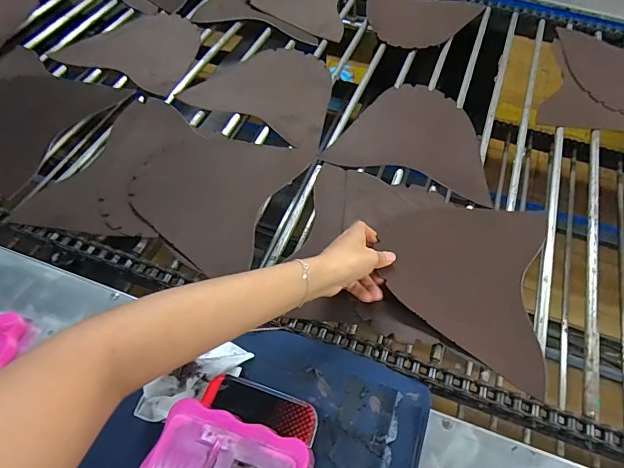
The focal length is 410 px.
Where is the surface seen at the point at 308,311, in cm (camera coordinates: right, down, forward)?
(-0.3, 9.4, 49.8)

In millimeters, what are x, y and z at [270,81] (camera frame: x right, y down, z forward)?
(-73, -270, 731)

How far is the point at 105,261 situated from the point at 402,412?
40.8 cm

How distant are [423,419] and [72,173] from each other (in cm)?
57.0

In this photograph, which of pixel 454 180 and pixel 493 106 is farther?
pixel 493 106

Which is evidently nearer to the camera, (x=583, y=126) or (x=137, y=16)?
(x=583, y=126)

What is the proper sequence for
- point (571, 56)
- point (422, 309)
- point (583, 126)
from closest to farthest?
point (422, 309) < point (583, 126) < point (571, 56)

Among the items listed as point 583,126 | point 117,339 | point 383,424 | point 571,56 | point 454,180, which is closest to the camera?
point 117,339

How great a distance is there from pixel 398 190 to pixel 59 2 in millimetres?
817

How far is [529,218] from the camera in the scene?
1.837 ft

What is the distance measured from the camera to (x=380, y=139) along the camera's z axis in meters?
0.655

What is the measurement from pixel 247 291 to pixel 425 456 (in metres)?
0.245

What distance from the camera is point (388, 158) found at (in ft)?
2.091

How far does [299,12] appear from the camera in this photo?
83.0 centimetres

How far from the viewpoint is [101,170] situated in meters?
0.611

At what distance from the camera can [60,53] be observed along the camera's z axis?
2.579 ft

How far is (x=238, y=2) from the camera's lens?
33.46 inches

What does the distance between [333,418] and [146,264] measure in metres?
0.306

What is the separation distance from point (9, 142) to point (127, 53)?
26.4 cm

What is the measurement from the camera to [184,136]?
64.4cm

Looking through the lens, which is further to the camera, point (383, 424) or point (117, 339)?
point (383, 424)

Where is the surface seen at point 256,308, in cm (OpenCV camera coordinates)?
(-4.7, 6.4, 35.5)

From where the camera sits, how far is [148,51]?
77.5cm
